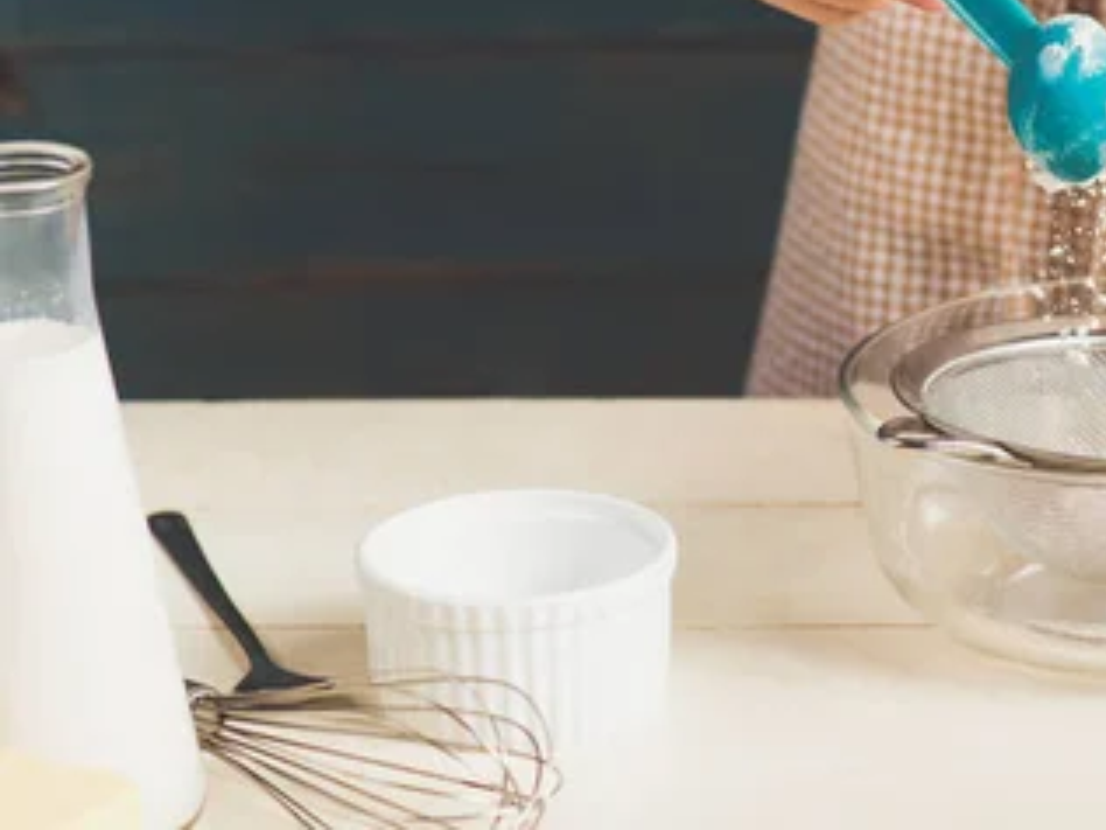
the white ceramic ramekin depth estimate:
121.2 centimeters
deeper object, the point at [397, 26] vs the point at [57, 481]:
The point at [397, 26]
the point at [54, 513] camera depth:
114.1 centimeters
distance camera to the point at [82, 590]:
114.6 centimeters
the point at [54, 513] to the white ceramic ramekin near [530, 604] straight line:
14.9 centimeters
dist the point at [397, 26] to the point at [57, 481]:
84.3 centimeters
